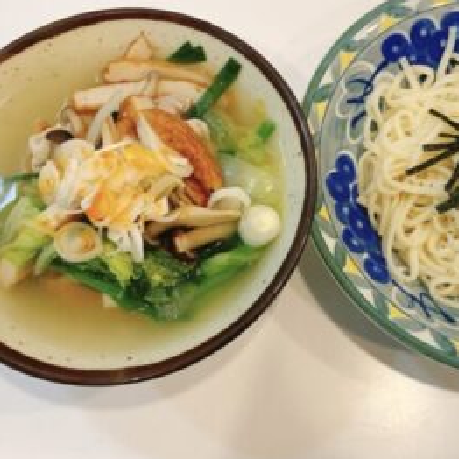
Please estimate the real-world length of the sliced green onion at (216, 88), taking its longest visible dimension.
1.5 inches

How wide is the sliced green onion at (216, 88), for grasping purposes?
0.3 inches

Let me know the depth of the sliced green onion at (216, 88).
20.3 inches

